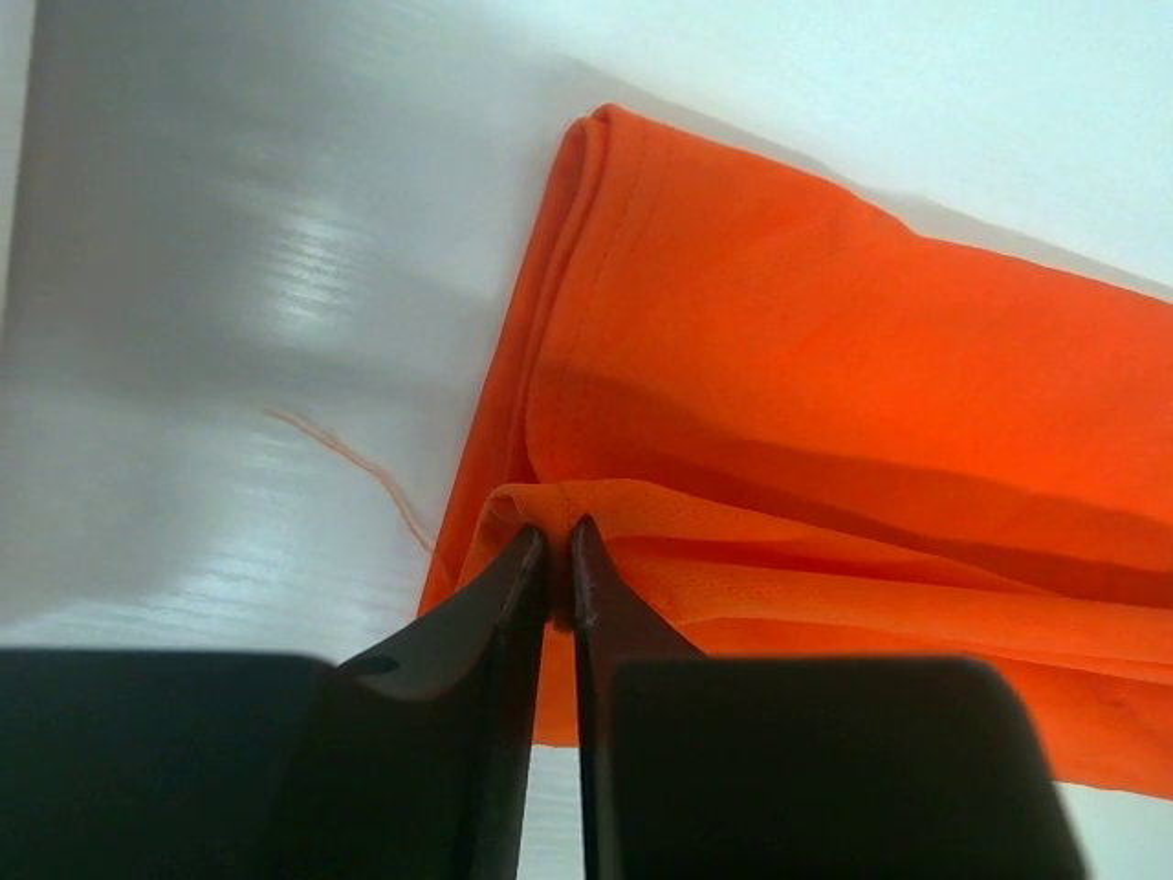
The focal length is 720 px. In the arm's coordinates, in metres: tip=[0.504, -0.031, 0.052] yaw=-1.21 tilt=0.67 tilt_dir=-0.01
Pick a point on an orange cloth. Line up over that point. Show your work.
Orange cloth: pixel (840, 431)
Where the gripper would land: (534, 491)
Offset right in the image ≈ 0.084 m
Offset up in the image ≈ 0.008 m
Image right, in the arm's axes = (cos(yaw), sin(yaw)) = (cos(-1.21), sin(-1.21)) = (0.353, -0.936)
Image up, in the arm's axes = (-sin(yaw), cos(yaw)) = (0.936, 0.353)
Move = offset right · image right + offset up · image up = 0.084 · (0.353, -0.936) + 0.008 · (0.936, 0.353) = (0.037, -0.076) m
New position = tip + move = (0.504, -0.031) + (0.037, -0.076) = (0.541, -0.107) m
Distance to move = √(0.037² + (-0.076)²) = 0.085 m
Lined up before the move (within 0.02 m)? 0.085 ≥ 0.02, so no
